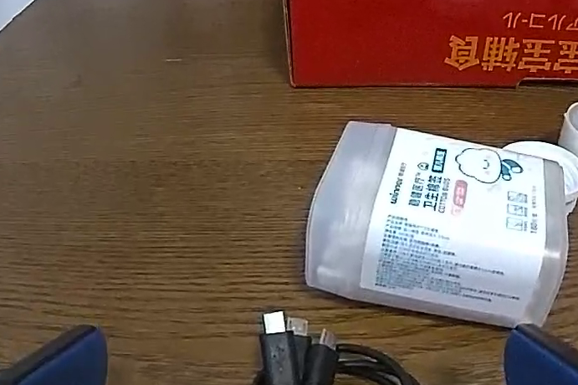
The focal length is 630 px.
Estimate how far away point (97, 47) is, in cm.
42.2
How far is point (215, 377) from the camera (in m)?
0.20
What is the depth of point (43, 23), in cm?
47.1
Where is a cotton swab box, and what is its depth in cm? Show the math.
Position in the image: (441, 225)
Edge pixels: (311, 199), (569, 244)
Apparent span = sqrt((569 - 311)^2 + (244 - 199)^2) = 262 px
Actual span ≈ 8.4 cm
Depth = focal length * actual span / apparent span = 630 * 8.4 / 262 = 20.2 cm
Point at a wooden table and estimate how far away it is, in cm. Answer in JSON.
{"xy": [110, 137], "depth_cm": 32.0}
